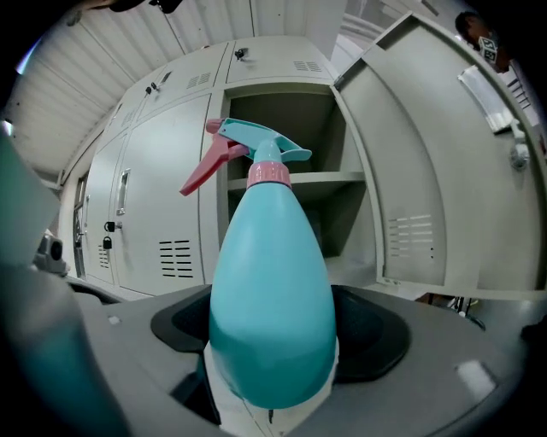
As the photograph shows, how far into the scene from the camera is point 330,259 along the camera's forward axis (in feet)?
1.197

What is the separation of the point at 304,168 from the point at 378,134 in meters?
0.431

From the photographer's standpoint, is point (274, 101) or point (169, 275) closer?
point (169, 275)

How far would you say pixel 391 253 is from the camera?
0.505 ft

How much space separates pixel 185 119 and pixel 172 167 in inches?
4.37

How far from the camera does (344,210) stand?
34.7cm

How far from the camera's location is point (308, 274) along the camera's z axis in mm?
63

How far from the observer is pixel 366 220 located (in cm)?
25.1

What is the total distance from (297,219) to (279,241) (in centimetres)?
2.0

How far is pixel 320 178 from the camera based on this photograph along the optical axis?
9.21 inches

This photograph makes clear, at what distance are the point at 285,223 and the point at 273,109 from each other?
13.90 inches

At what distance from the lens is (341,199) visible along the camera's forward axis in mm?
354

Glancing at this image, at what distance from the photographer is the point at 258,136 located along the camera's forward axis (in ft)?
0.353

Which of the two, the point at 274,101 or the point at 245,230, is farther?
the point at 274,101

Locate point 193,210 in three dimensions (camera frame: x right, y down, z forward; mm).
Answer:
(-121, -14, 176)

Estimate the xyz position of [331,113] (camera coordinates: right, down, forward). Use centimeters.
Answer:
(16.8, -31.4, 29.8)

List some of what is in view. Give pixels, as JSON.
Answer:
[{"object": "pink trigger", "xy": [206, 166]}]

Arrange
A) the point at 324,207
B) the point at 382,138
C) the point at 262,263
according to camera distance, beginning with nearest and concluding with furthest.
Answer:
the point at 262,263 → the point at 382,138 → the point at 324,207
